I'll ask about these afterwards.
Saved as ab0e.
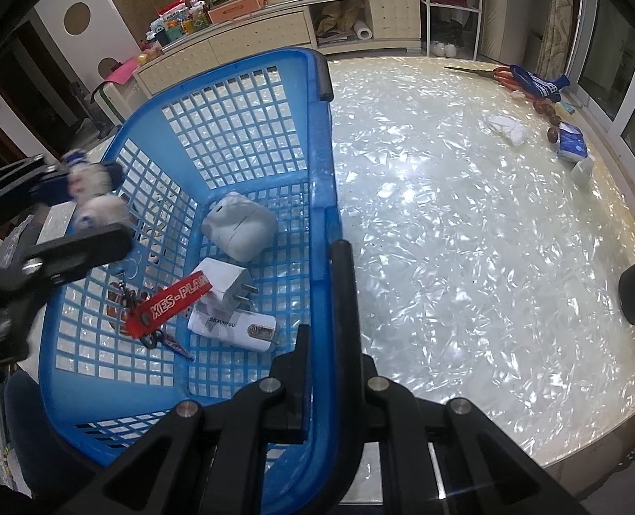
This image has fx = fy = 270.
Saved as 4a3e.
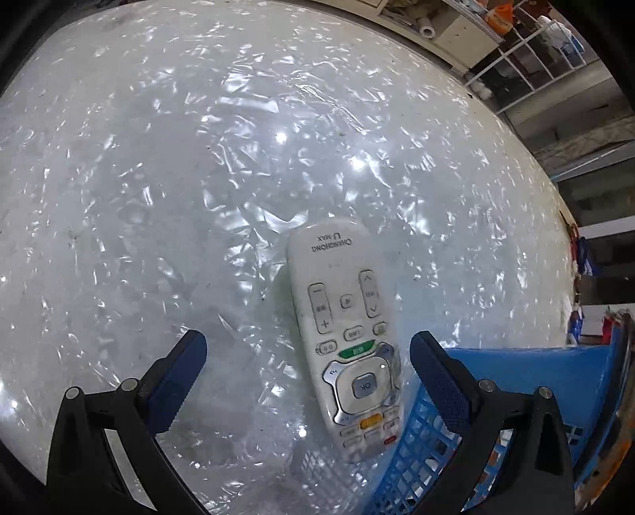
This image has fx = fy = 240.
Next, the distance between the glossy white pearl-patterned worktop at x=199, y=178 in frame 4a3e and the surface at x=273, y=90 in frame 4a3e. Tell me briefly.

About 8.4 centimetres apart.

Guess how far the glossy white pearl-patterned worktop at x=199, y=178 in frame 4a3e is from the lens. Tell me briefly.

The depth is 12.2 centimetres.

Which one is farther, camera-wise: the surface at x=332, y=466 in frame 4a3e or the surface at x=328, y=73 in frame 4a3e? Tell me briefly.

That's the surface at x=328, y=73 in frame 4a3e.

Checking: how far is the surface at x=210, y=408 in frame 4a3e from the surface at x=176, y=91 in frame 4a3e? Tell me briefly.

About 20.7 centimetres, straight-line.

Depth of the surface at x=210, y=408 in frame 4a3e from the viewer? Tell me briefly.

Maybe 11.2 centimetres.

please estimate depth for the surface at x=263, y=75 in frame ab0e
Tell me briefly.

Somewhere near 20.0 centimetres.

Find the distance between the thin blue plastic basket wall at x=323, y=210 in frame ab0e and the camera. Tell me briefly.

It's about 9.7 centimetres away.

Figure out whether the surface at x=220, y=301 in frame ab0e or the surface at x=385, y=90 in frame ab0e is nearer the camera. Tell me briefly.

The surface at x=220, y=301 in frame ab0e, it seems.

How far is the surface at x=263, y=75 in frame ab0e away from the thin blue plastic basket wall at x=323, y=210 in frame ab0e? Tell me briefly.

They're about 18.8 centimetres apart.

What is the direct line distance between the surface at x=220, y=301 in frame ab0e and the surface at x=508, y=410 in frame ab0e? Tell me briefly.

The distance is about 25.2 centimetres.

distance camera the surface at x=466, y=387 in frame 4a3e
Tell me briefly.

Approximately 6.1 centimetres.

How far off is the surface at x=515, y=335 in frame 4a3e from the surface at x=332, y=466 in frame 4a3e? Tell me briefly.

Estimated: 22.4 centimetres.

